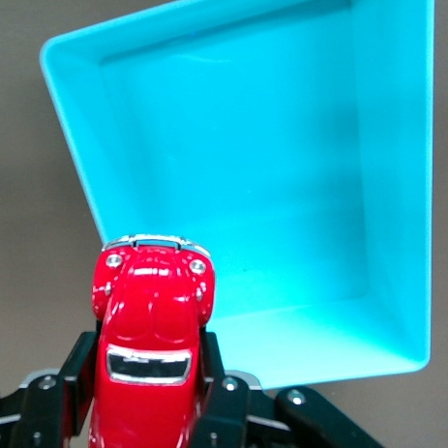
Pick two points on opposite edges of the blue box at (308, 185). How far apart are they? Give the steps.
Actual size ≈ 25.3 cm
Edges: (83, 185), (431, 185)
Size in pixels = 431 − 83 = 348 px
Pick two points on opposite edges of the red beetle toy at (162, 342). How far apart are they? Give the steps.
Actual size ≈ 3.5 cm
Edges: (99, 341), (199, 343)
Size in pixels = √((199 − 99)² + (343 − 341)²) = 100 px
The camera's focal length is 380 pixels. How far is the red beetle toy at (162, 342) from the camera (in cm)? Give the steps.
Depth = focal length × actual size ÷ size in pixels = 380 × 3.5 ÷ 100 = 13.3 cm
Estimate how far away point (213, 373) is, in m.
0.125
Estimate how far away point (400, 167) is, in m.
0.289
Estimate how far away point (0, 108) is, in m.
0.335
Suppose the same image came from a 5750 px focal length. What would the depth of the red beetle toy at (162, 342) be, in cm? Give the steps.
Depth = focal length × actual size ÷ size in pixels = 5750 × 3.5 ÷ 100 = 201.2 cm
